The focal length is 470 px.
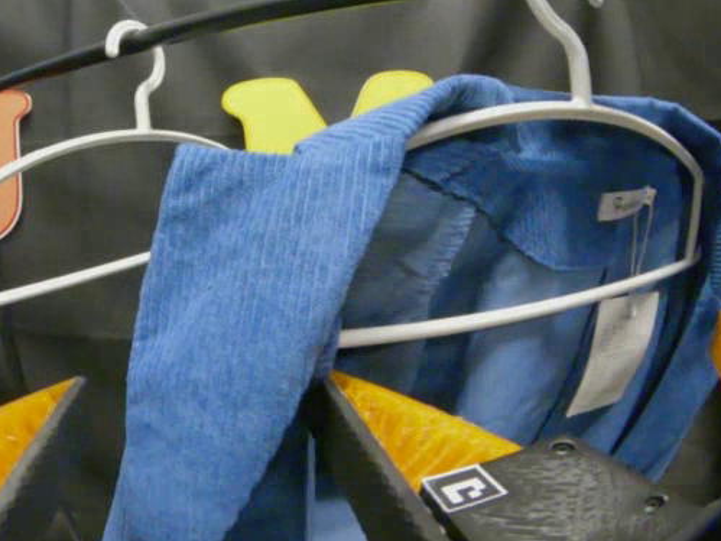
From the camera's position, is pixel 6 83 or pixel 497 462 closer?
pixel 497 462

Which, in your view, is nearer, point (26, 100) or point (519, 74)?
point (26, 100)

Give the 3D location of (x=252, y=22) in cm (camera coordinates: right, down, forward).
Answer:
(-5.0, -15.0, 21.0)

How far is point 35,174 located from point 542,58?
914 mm

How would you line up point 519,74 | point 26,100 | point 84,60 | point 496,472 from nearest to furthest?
1. point 496,472
2. point 84,60
3. point 26,100
4. point 519,74

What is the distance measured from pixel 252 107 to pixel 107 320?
0.439 m

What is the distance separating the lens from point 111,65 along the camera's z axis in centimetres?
54.4

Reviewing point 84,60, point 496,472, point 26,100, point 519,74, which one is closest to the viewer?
point 496,472

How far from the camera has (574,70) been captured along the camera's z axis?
0.181 m

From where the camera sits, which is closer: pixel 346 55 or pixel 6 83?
pixel 6 83

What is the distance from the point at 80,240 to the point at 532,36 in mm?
886

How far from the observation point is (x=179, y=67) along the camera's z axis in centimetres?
57.2

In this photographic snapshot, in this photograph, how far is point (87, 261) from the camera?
2.017 ft

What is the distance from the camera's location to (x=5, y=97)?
498 millimetres

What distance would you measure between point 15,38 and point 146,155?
31.8 centimetres

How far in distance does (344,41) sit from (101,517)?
47.65 inches

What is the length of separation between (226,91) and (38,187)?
1.104 ft

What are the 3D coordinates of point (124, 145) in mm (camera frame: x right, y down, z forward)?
(-336, -202, 580)

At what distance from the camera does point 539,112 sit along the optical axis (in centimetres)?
17.3

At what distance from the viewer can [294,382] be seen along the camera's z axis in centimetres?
12.8

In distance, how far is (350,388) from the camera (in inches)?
5.79

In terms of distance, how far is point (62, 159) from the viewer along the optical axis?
0.556 m

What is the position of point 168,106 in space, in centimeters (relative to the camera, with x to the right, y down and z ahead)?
(-27.1, -26.9, 58.5)
